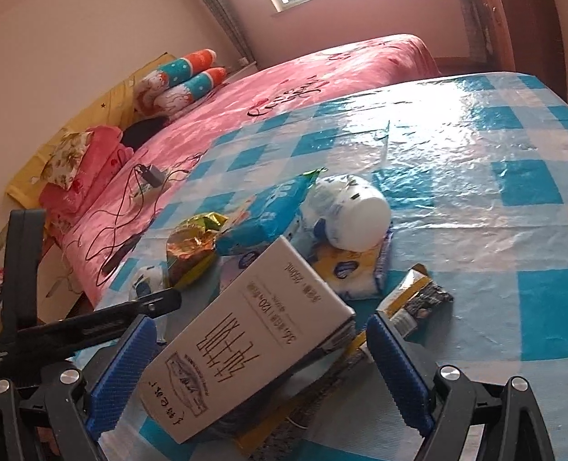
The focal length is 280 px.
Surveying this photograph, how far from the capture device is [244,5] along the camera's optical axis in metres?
2.191

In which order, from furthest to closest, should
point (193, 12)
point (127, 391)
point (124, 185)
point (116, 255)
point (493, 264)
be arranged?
point (193, 12)
point (124, 185)
point (116, 255)
point (493, 264)
point (127, 391)

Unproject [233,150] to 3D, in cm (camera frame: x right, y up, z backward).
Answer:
(-8.5, 13.8, -46.0)

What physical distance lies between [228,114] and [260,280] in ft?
3.627

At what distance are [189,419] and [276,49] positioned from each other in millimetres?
3113

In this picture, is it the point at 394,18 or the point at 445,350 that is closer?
the point at 445,350

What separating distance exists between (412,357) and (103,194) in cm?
171.7

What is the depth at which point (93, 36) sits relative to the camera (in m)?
1.568

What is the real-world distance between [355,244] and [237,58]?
3.270 meters

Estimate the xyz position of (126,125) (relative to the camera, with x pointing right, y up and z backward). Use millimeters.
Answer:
(-1291, 896, -1933)

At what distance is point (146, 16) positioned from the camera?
1.892m

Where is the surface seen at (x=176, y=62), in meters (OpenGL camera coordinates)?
(-0.808, 1.332, -1.779)

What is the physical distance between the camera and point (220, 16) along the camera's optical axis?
2276mm

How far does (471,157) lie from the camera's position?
0.203 metres

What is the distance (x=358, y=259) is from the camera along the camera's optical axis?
0.578 feet

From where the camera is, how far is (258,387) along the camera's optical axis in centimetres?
11.4

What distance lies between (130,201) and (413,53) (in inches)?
53.20

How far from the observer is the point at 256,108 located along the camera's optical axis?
0.960 meters

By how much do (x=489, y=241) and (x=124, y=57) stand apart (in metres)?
2.814

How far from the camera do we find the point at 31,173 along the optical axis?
1.407 metres

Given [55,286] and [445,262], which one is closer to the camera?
[445,262]

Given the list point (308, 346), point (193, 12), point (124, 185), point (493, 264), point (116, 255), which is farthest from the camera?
point (193, 12)
